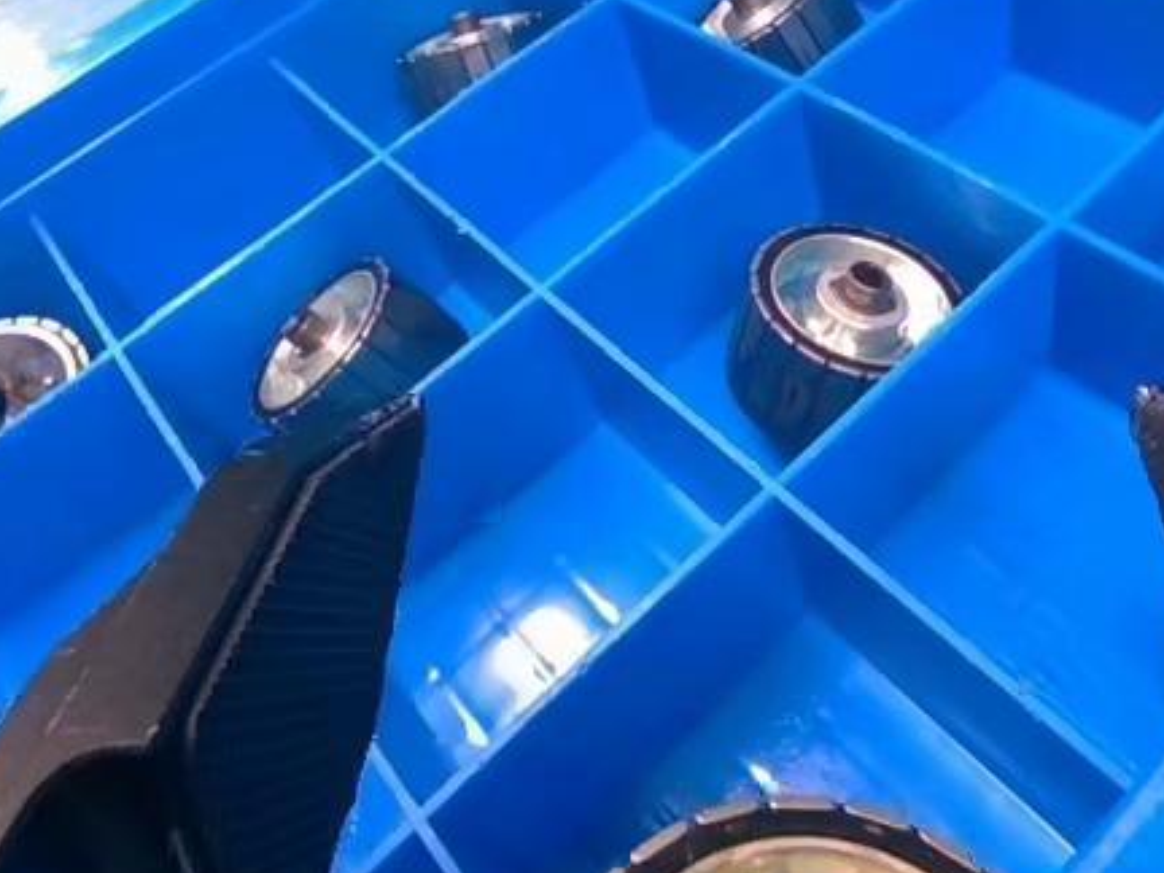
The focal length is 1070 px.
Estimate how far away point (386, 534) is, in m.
0.090
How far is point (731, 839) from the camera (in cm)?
10.1
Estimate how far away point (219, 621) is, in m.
0.064
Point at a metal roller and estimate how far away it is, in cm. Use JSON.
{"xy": [844, 300], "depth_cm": 16.7}
